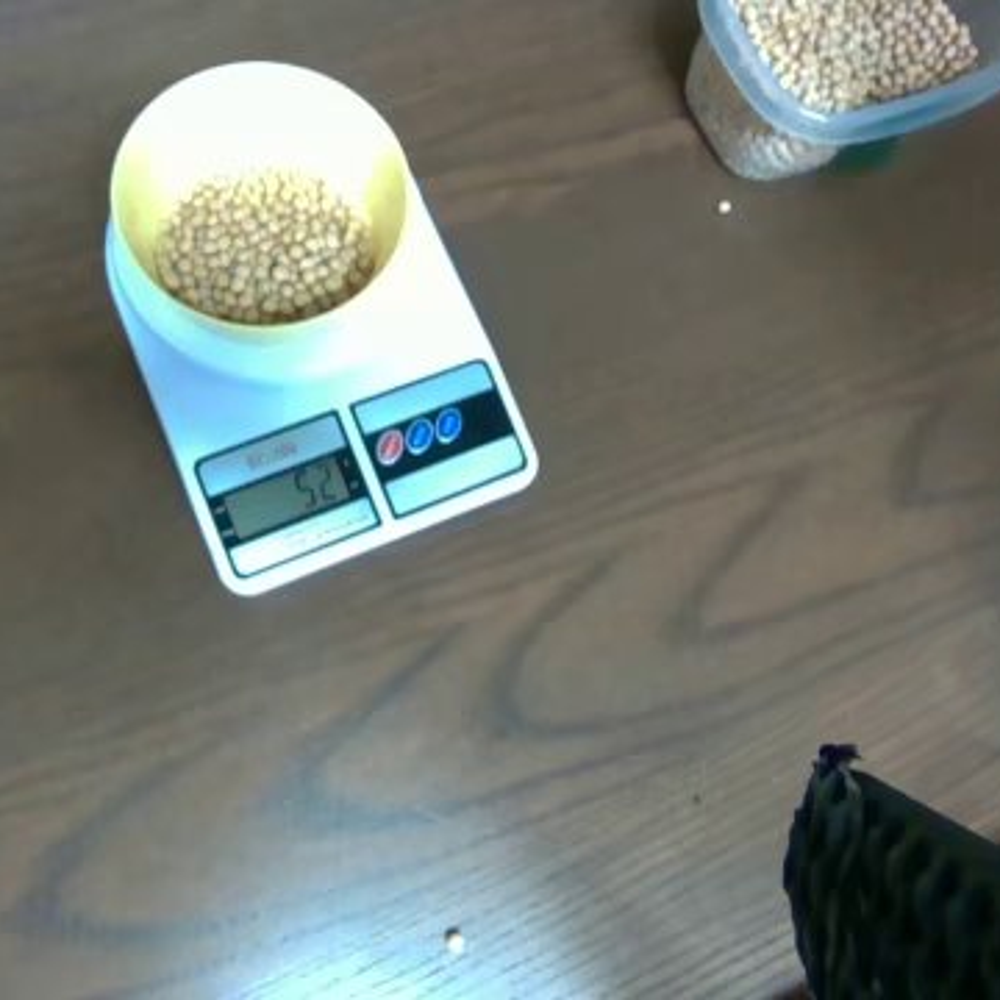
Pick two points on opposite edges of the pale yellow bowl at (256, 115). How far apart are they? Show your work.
Physical size ≈ 11.6 cm
Opposite edges: (131, 130), (388, 268)
Apparent size = √((388 − 131)² + (268 − 130)²) = 292 px
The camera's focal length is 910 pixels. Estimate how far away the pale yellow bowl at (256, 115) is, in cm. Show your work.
Depth = focal length × physical size ÷ apparent size = 910 × 11.6 ÷ 292 = 36.2 cm
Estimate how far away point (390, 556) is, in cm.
40.8
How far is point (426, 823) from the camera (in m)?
0.380
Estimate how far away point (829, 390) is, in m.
0.453
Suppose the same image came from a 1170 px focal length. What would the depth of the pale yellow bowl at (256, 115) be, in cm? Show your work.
Depth = focal length × physical size ÷ apparent size = 1170 × 11.6 ÷ 292 = 46.5 cm
